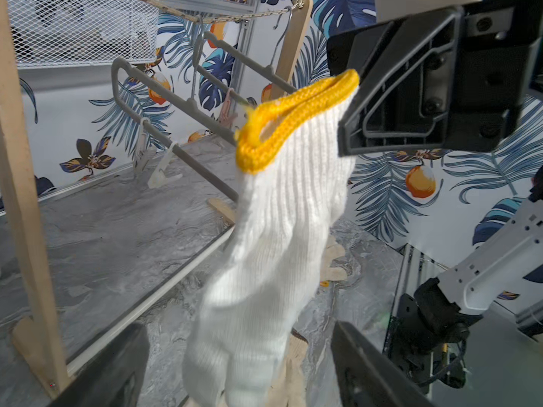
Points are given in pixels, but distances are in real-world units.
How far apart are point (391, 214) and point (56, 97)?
0.917 m

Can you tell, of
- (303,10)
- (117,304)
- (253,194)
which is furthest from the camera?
(117,304)

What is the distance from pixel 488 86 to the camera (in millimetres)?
141

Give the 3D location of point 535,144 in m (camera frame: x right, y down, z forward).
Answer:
(0.568, -0.121, 0.624)

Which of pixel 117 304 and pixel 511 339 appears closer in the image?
pixel 117 304

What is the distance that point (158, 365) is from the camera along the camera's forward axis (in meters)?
0.385

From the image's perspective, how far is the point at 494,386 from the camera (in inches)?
22.41

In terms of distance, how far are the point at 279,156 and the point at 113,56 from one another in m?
0.448

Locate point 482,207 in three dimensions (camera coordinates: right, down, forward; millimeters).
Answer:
(534, 8, 728)

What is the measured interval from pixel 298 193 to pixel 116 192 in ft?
2.044

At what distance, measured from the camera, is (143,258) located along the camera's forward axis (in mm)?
496

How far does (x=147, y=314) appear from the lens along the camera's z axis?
42.8 centimetres

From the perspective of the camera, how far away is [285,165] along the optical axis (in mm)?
99

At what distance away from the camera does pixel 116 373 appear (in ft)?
0.235

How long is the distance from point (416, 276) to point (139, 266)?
706 millimetres

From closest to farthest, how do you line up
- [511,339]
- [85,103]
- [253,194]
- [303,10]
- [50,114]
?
[253,194] → [303,10] → [50,114] → [85,103] → [511,339]

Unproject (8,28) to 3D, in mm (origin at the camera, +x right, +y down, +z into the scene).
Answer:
(-134, -84, 112)

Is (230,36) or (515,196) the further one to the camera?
(230,36)

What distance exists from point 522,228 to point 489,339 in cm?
36.8

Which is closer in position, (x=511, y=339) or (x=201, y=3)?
(x=201, y=3)

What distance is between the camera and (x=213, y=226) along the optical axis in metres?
0.622

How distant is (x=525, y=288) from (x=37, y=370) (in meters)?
1.001

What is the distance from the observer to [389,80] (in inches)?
5.16
